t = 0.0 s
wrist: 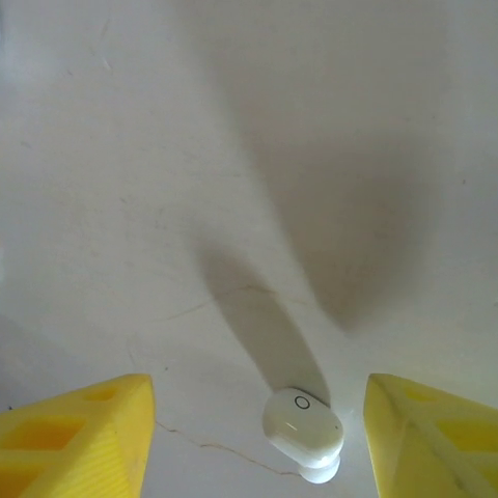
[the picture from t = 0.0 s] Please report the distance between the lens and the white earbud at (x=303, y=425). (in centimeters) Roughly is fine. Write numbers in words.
eleven centimetres
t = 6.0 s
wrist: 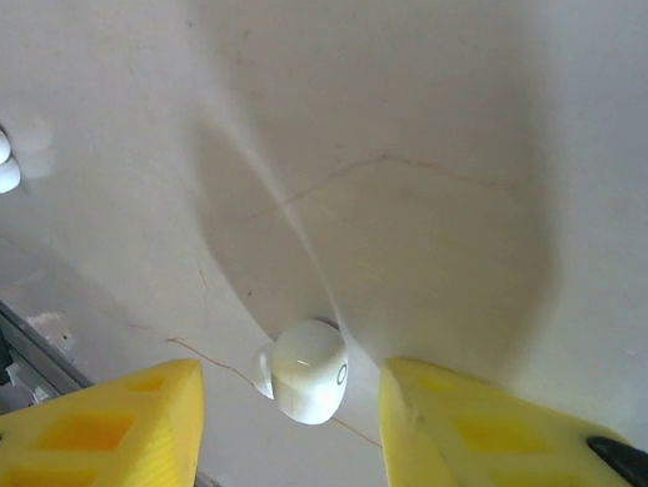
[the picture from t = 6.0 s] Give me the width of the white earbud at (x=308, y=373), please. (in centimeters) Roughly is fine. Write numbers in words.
two centimetres
